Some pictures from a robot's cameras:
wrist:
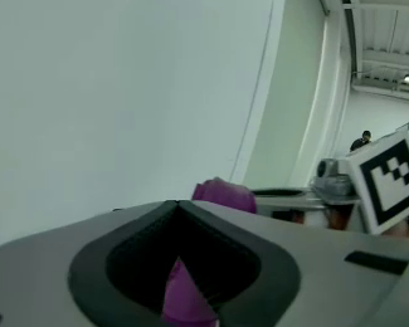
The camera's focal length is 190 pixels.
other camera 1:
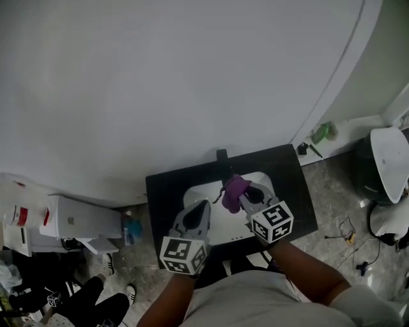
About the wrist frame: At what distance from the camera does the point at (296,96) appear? 1484 millimetres
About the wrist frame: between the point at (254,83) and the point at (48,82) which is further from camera The point at (254,83)
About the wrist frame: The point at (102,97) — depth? 266 millimetres
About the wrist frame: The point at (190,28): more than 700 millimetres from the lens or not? No
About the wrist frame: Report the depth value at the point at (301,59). 1360 millimetres
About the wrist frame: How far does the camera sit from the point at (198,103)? 426 millimetres
